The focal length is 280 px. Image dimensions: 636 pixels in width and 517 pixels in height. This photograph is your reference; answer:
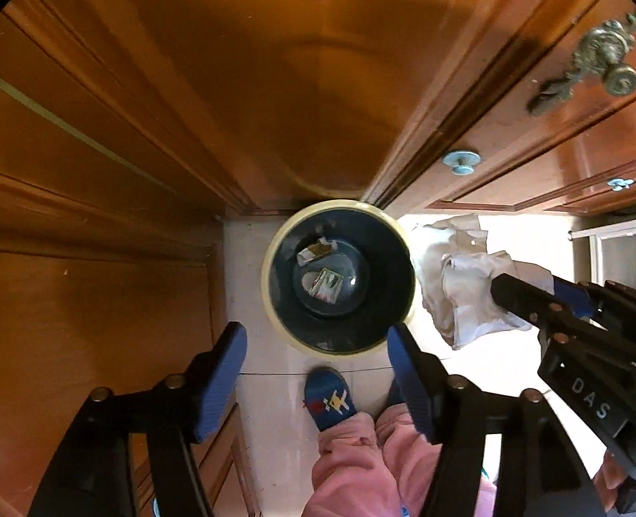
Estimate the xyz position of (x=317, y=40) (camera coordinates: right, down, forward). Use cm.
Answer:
(-0.1, -10.5, 10.4)

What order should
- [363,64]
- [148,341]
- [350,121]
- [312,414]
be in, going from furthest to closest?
[312,414]
[148,341]
[350,121]
[363,64]

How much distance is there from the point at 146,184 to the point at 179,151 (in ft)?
0.237

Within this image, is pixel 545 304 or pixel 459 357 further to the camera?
pixel 459 357

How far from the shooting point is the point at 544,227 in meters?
0.660

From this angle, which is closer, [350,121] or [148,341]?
[350,121]

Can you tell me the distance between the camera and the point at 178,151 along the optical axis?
0.721ft

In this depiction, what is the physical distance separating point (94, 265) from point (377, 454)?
538 mm

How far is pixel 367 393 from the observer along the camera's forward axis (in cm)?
63.9

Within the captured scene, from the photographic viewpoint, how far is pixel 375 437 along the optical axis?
0.487 meters

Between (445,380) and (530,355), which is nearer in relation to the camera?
(445,380)

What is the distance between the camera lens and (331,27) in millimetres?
94

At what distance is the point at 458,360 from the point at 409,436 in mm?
270

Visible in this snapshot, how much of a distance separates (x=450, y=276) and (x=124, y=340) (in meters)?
0.293

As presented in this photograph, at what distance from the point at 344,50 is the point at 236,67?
0.059m

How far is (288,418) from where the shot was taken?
639mm

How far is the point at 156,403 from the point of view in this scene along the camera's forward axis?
0.223 ft

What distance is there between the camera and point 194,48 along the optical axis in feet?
0.326

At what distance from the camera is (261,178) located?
0.321 metres

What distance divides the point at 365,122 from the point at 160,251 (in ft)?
0.924

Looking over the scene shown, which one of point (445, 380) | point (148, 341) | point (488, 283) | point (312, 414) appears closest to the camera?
point (445, 380)

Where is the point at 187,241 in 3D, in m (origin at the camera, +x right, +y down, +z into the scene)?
(-0.200, -0.026, 0.391)

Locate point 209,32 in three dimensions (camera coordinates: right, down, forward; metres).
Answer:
(-0.051, -0.105, 0.090)
